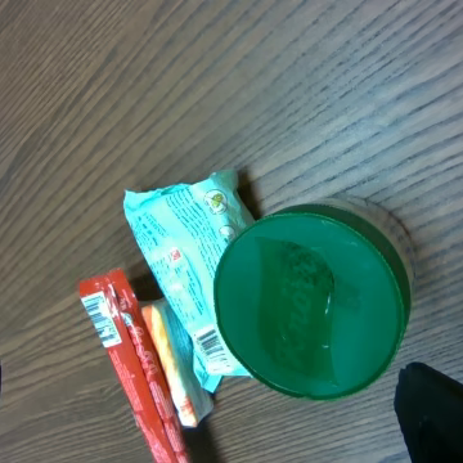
In 3D, how far are the fingertips from the white barcode label at column 95, row 302? No need to be exact. -> 165 mm
